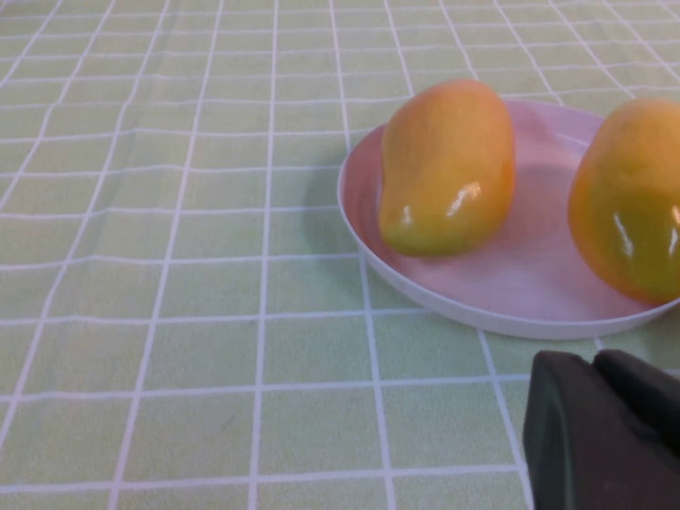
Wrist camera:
| the yellow fruit seen at 447,193_width (mm) | 60 |
| depth reading for the yellow fruit seen at 447,193 (mm) | 273 |
| the pink plate seen at 527,284 z-depth (mm) | 297 |
